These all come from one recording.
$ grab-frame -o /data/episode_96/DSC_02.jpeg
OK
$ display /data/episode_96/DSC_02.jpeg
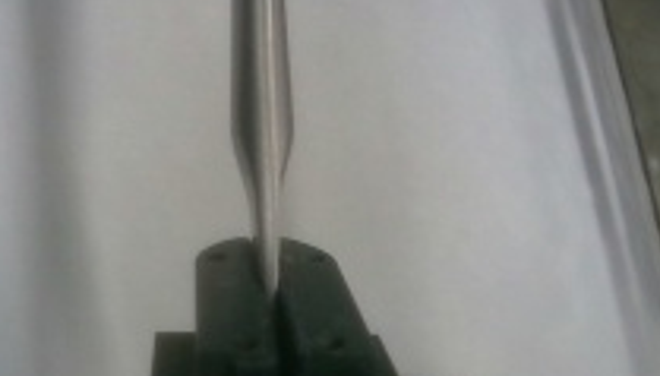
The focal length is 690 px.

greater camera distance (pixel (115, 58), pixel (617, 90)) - Pixel (617, 90)
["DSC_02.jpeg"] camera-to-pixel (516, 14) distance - 23.1cm
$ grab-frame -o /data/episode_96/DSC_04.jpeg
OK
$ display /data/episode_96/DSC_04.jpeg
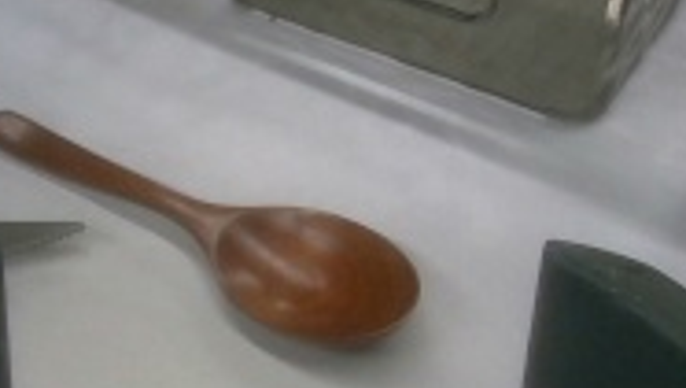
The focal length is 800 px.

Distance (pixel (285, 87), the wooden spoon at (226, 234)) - 7.6cm
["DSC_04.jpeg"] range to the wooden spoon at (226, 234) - 24.0cm
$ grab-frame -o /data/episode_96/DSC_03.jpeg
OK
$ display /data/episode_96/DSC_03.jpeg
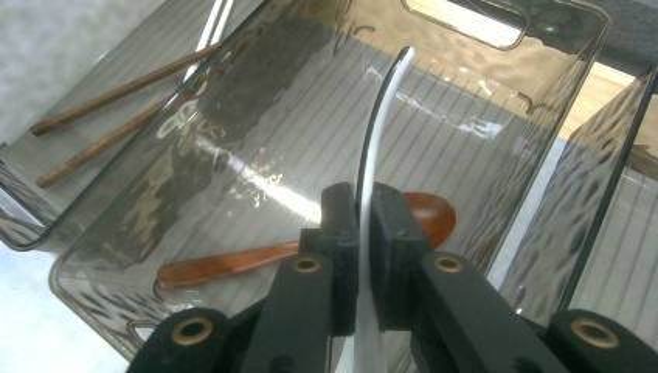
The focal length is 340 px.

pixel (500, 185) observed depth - 20.4cm
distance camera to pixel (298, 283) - 6.4cm
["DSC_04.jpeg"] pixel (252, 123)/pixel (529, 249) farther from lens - Pixel (252, 123)
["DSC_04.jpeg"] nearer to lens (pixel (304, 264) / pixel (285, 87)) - Pixel (304, 264)
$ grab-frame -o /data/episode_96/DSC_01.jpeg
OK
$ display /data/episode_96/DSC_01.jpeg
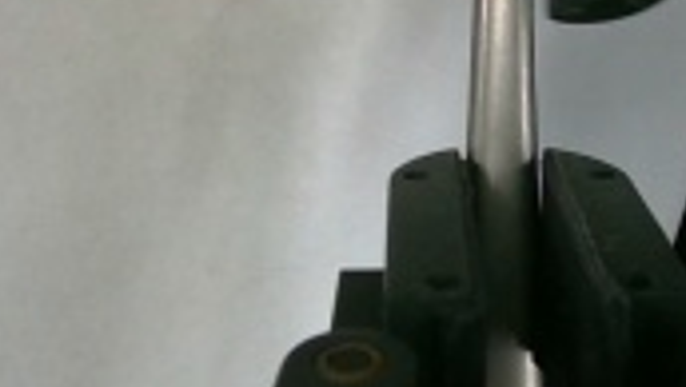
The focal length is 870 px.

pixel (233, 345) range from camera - 17.2cm
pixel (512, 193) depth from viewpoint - 9.1cm
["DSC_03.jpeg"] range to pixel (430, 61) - 26.0cm
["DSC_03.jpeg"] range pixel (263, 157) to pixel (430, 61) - 14.8cm
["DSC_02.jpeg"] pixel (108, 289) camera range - 13.8cm
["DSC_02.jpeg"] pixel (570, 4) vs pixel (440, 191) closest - Pixel (440, 191)
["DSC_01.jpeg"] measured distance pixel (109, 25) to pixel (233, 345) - 6.5cm
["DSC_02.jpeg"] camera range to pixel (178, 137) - 15.6cm
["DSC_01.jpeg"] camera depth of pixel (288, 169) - 17.1cm
